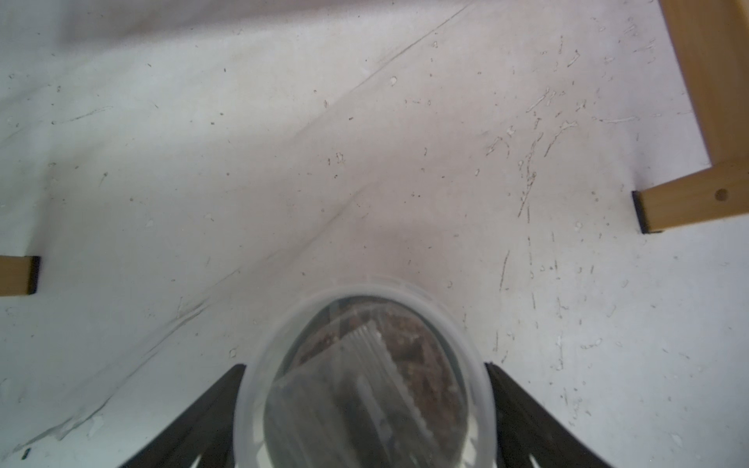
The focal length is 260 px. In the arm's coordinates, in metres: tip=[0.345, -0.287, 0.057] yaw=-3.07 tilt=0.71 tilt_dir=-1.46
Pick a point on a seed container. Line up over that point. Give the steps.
Seed container: at (364, 385)
Spot straight below the gripper: (368, 379)
Error right in the image ≈ -0.001 m
Error up in the image ≈ 0.005 m, ignoring height (the point only appears below the landing spot because of the viewpoint)
Image right, in the arm's axes = (cos(yaw), sin(yaw)) = (cos(-3.07), sin(-3.07)) = (-0.997, -0.072)
Image up, in the arm's axes = (-sin(yaw), cos(yaw)) = (0.072, -0.997)
Move = error right × image right + error up × image up = -0.001 × (-0.997, -0.072) + 0.005 × (0.072, -0.997) = (0.001, -0.005) m
New position = tip + move = (0.345, -0.287) + (0.001, -0.005) = (0.346, -0.292) m
Length of the move = √(0.001² + (-0.005)²) = 0.005 m
Already lined up (within 0.02 m)? 0.005 < 0.02, so yes
